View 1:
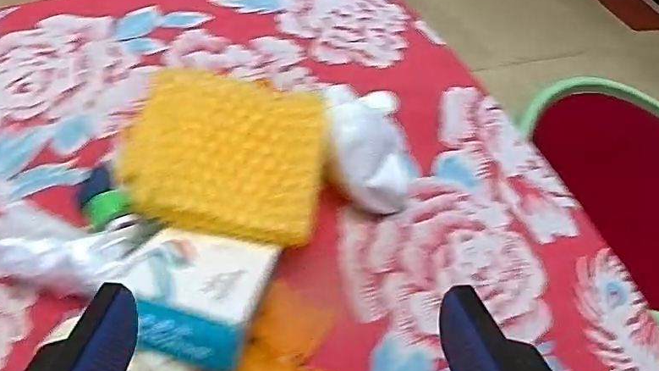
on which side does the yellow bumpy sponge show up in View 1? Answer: left
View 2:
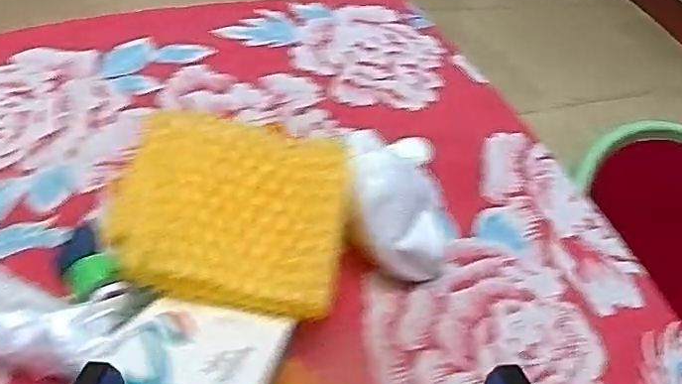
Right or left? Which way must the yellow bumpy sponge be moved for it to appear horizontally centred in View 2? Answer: right
